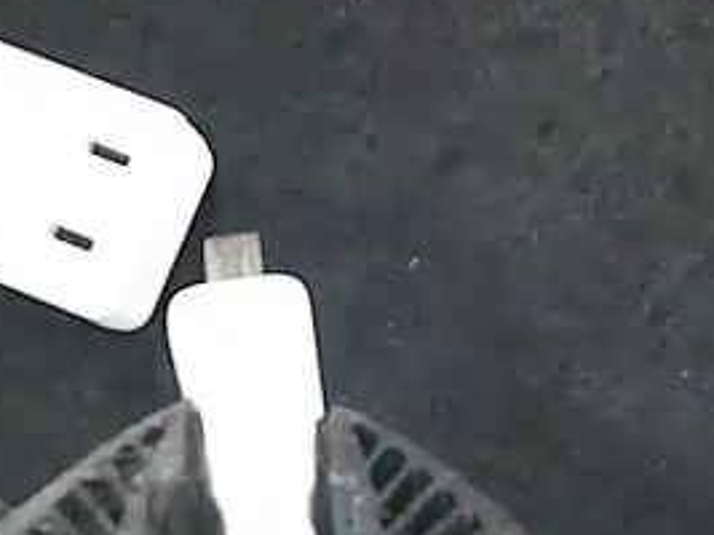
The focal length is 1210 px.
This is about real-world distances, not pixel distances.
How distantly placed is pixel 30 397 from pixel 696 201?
0.327ft

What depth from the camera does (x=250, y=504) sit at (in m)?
0.124

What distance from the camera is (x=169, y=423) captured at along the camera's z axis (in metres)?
0.126

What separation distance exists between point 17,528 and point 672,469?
0.325 ft

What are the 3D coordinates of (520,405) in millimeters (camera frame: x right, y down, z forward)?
(23, 20, 173)

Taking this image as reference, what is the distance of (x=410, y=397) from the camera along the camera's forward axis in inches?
6.81

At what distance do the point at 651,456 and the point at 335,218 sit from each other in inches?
2.20

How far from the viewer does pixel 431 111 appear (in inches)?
7.00

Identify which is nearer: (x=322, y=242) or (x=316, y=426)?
(x=316, y=426)

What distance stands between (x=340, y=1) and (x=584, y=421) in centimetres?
7.1

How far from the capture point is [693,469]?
0.561 ft

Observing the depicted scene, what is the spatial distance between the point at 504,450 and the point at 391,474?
5.2 centimetres

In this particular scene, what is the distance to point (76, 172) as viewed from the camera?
0.158m

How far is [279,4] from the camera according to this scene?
180 millimetres

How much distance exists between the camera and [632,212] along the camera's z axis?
17.6 centimetres

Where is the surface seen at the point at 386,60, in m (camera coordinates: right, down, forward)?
(0.004, -0.030, 0.179)

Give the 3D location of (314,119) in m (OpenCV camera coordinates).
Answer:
(-0.006, -0.022, 0.178)

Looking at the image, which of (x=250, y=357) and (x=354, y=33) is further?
(x=354, y=33)

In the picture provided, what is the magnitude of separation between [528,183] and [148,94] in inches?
2.25

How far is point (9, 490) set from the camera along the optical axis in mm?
172

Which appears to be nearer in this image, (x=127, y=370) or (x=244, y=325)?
(x=244, y=325)
